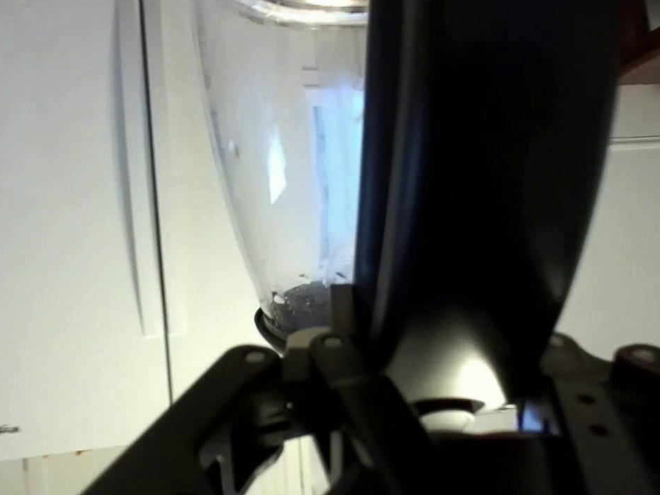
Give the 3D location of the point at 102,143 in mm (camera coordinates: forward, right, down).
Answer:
(1222, -543, -249)

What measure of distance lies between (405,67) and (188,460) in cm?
7.6

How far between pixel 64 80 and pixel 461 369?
1.343m

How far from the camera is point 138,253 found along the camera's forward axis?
1.225 metres

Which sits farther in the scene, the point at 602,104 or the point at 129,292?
the point at 129,292

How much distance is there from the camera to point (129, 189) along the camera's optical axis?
48.36 inches

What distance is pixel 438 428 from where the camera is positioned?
133 mm

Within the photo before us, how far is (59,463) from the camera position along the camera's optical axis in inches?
57.18

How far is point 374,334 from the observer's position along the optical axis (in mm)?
121

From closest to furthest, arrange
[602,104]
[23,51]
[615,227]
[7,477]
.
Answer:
[602,104], [23,51], [7,477], [615,227]

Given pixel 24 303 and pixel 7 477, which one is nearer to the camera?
pixel 24 303

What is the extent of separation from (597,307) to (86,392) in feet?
6.158

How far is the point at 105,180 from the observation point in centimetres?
122.4

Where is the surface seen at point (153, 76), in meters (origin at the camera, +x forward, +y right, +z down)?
(1.206, -0.414, -0.402)

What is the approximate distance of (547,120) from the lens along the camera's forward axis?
0.291ft

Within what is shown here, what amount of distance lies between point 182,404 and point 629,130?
241.4 cm

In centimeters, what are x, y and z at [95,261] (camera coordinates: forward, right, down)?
(122.2, -56.4, 3.3)

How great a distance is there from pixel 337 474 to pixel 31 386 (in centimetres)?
133.6

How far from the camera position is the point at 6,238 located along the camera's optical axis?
1206 mm

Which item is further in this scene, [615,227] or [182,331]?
[615,227]

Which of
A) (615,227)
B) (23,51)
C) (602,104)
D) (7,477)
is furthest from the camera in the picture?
(615,227)

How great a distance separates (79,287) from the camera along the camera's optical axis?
121.9 cm

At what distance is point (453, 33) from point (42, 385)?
1373mm
